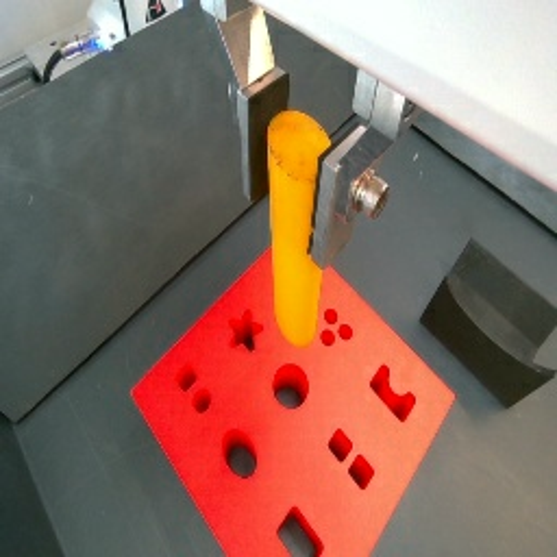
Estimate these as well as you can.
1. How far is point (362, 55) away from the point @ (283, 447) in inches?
My estimate is 11.1 inches.
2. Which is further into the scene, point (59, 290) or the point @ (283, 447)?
Point (59, 290).
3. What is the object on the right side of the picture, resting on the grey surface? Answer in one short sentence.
It is a dark block with a curved, scooped-out side.
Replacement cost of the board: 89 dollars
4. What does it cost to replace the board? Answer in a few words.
89 dollars
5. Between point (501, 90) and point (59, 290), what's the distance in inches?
16.4 inches or so.
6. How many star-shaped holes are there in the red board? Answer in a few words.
One star-shaped hole.
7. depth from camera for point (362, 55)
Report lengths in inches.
Maybe 3.0 inches.
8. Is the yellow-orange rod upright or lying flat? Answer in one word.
Upright
